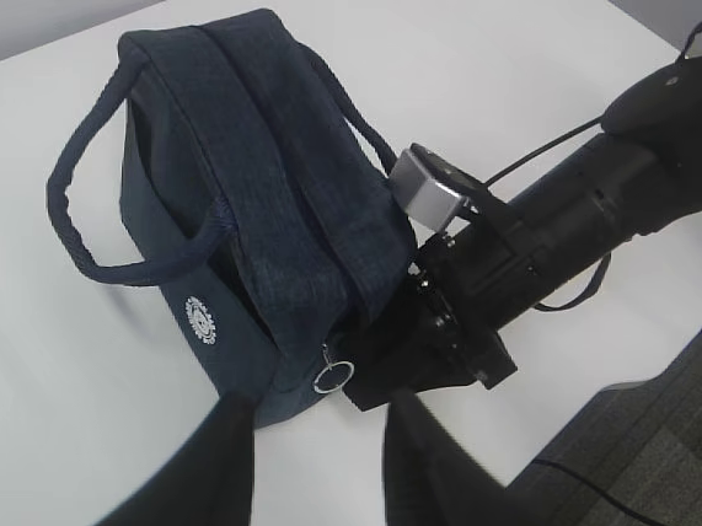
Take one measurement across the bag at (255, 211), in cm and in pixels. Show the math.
Real span: about 18.0 cm
Edges: (108, 82), (375, 317)
Apparent span = sqrt((375 - 108)^2 + (317 - 82)^2) = 356 px
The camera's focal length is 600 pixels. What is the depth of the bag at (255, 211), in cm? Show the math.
Distance from the camera = focal length * real span / apparent span = 600 * 18.0 / 356 = 30.3 cm
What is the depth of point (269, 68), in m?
0.31
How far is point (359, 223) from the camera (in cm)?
29.9
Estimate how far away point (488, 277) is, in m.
0.31
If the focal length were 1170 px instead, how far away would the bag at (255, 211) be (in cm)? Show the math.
Distance from the camera = focal length * real span / apparent span = 1170 * 18.0 / 356 = 59.2 cm
